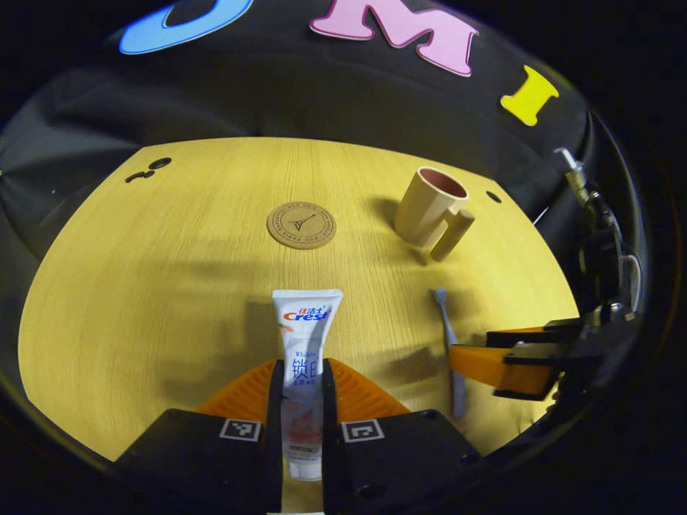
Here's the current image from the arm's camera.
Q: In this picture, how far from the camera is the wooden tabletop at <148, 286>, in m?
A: Approximately 0.178 metres.
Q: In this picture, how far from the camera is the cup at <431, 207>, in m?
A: Approximately 0.269 metres.
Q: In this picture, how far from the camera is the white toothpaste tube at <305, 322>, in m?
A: Approximately 0.134 metres.
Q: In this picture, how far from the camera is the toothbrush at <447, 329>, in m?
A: Approximately 0.239 metres.
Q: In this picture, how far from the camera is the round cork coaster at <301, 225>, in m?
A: Approximately 0.294 metres.
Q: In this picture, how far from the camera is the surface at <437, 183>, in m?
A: Approximately 0.301 metres.
